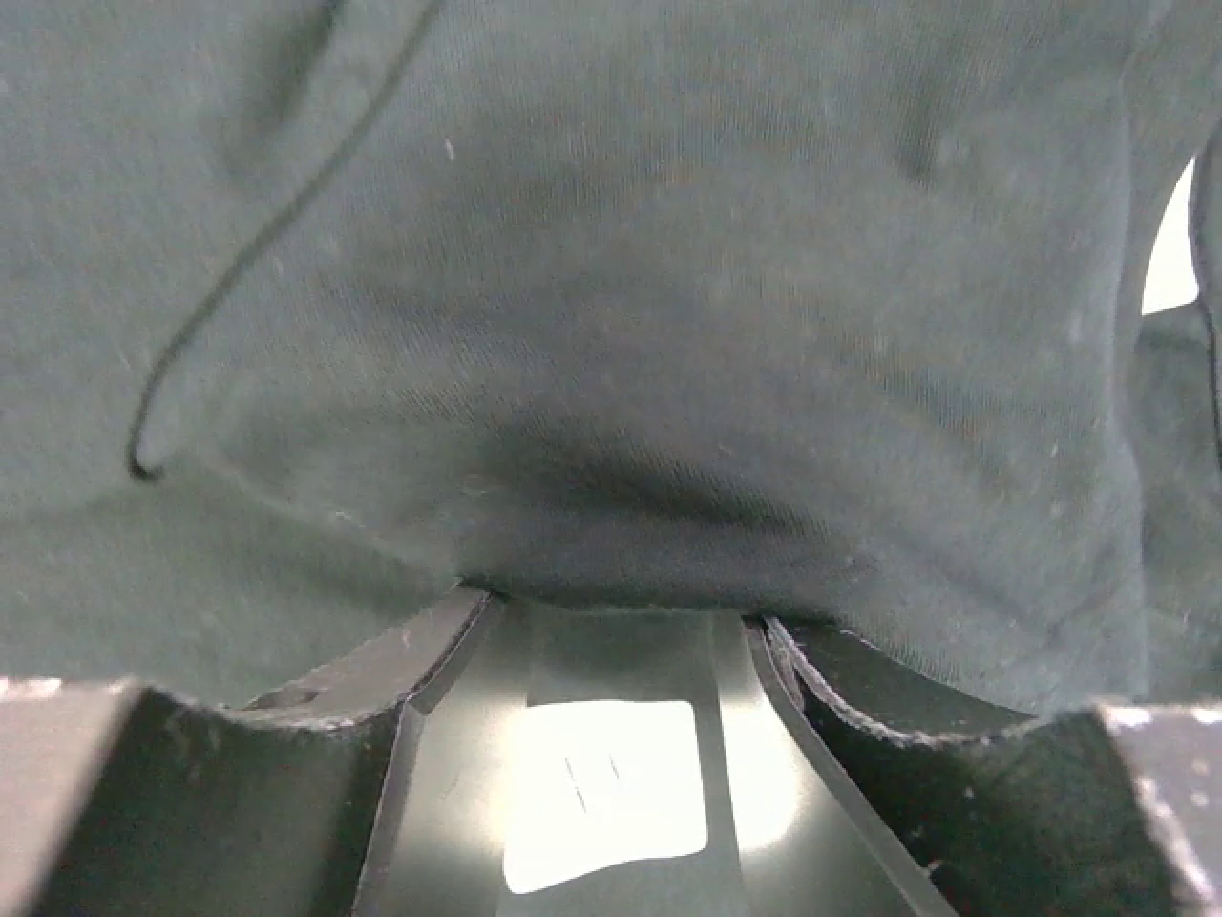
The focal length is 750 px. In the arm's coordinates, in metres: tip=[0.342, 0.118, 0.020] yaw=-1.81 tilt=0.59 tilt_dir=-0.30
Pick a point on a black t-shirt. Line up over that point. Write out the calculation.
Black t-shirt: at (631, 287)
Spot straight below the gripper: (619, 560)
Offset right in the picture ≈ 0.002 m
Offset up in the picture ≈ 0.053 m
Picture right, in the arm's axes = (cos(yaw), sin(yaw)) = (cos(-1.81), sin(-1.81)) = (-0.237, -0.972)
Picture up, in the arm's axes = (-sin(yaw), cos(yaw)) = (0.972, -0.237)
Move = offset right × picture right + offset up × picture up = 0.002 × (-0.237, -0.972) + 0.053 × (0.972, -0.237) = (0.051, -0.015) m
New position = tip + move = (0.342, 0.118) + (0.051, -0.015) = (0.393, 0.103) m
Distance to move = √(0.051² + (-0.015)²) = 0.053 m
Already lined up (within 0.02 m)? 0.053 ≥ 0.02, so no
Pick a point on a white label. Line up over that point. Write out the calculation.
White label: at (602, 791)
Spot straight below the gripper: (619, 560)
Offset right in the picture ≈ -0.004 m
Offset up in the picture ≈ -0.065 m
Picture right, in the arm's axes = (cos(yaw), sin(yaw)) = (cos(-1.81), sin(-1.81)) = (-0.237, -0.972)
Picture up, in the arm's axes = (-sin(yaw), cos(yaw)) = (0.972, -0.237)
Move = offset right × picture right + offset up × picture up = -0.004 × (-0.237, -0.972) + (-0.065) × (0.972, -0.237) = (-0.062, 0.019) m
New position = tip + move = (0.342, 0.118) + (-0.062, 0.019) = (0.280, 0.137) m
Distance to move = √((-0.062)² + 0.019²) = 0.065 m
Already lined up (within 0.02 m)? 0.065 ≥ 0.02, so no
